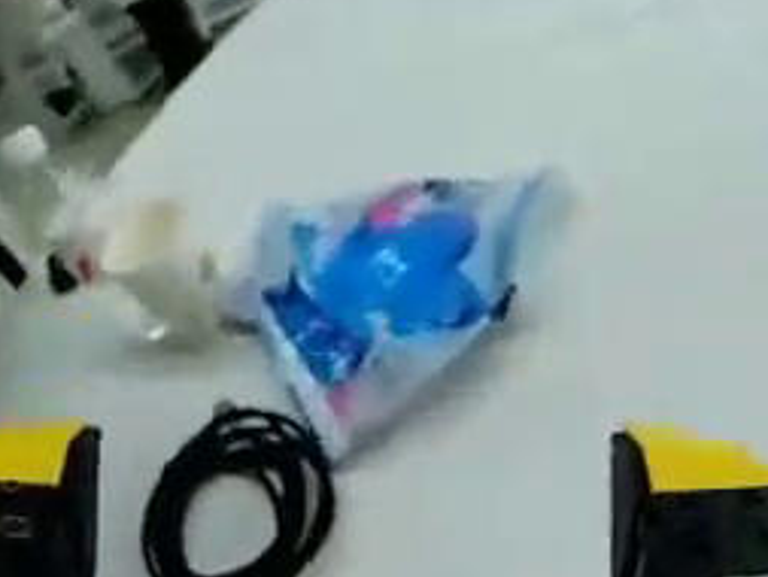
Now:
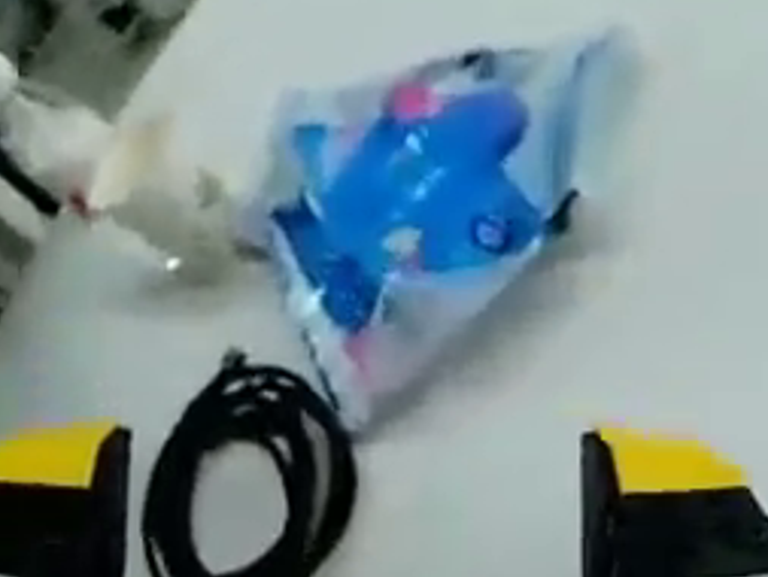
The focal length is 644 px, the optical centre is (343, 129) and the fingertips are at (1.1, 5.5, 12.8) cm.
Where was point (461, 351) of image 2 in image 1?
[426, 400]
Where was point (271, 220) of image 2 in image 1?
[260, 298]
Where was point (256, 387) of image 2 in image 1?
[249, 428]
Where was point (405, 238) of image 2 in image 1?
[379, 316]
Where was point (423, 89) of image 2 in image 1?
[395, 206]
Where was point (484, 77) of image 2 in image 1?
[443, 200]
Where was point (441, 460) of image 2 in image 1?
[407, 484]
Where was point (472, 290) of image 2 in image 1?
[436, 352]
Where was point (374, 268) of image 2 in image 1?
[361, 331]
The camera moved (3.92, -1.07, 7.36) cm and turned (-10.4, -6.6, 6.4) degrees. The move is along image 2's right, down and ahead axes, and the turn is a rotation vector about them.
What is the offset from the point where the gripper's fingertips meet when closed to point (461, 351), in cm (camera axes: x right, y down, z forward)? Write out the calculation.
In image 1: (426, 400)
Lens distortion: too large to triangulate
Depth by eye ≈ 22.6 cm
Right of the camera ≈ 4.4 cm
Down from the camera ≈ 8.2 cm
From the fingertips = (right, down, depth) − fingertips = (4.4, 8.2, 22.6) − (1.1, 5.5, 12.8) = (3.3, 2.7, 9.8) cm
Between the fingers? no
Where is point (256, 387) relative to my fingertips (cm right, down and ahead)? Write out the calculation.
In image 1: (249, 428)
Lens distortion: large, but it mostly cancels out here
Corrected for the turn = (249, 428) rotated by (10.4, 6.6, -6.4) degrees = (353, 298)
Parallax in x = 353 − 256 = 97 px
Pixels from centre = 353 − 343 = 10 px
Depth = (focal length × move right − pixels from centre × move ahead) ÷ parallax = (644 × 3.92 − 10 × 7.36) ÷ 97 = (2524.48 − 73.6) ÷ 97 = 2450.88 ÷ 97 = 25.3 cm
Right of the camera ≈ -3.6 cm
Down from the camera ≈ 10.8 cm
From the fingertips = (right, down, depth) − fingertips = (-3.6, 10.8, 25.3) − (1.1, 5.5, 12.8) = (-4.7, 5.3, 12.5) cm
Between the fingers? no
